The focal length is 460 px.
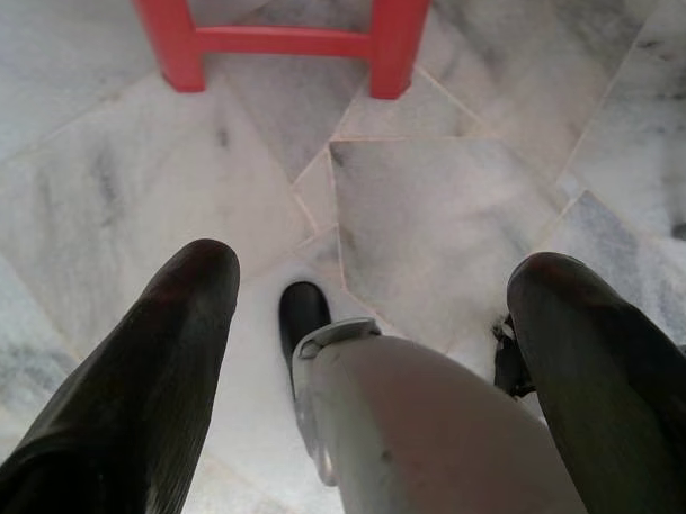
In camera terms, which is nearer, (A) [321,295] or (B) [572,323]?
(B) [572,323]

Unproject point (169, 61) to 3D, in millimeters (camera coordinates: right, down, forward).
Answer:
(-210, -237, 553)

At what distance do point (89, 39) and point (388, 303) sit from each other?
0.550m

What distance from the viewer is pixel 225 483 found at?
2.025 ft

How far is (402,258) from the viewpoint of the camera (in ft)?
2.122

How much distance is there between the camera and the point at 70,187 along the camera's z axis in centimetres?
62.1

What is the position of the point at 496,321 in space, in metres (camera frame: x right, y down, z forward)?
(0.219, 0.092, 0.655)

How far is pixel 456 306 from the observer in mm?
651

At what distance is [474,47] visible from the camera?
66.6 centimetres

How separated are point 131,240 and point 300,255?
0.230 meters

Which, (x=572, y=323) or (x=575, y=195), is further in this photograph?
(x=575, y=195)

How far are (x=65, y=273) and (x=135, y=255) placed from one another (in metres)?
0.095

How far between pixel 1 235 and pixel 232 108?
0.354m

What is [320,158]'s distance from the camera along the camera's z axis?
2.108 feet

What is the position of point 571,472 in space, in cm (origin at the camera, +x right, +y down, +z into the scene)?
(4.0, 3.8, 8.0)

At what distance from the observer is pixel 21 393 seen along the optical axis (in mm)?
607

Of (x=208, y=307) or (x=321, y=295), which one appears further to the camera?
(x=321, y=295)

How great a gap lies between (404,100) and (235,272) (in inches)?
23.88

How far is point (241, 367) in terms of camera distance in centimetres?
62.4

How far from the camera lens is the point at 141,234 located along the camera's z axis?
62.4 centimetres

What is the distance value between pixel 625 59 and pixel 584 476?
79.4cm
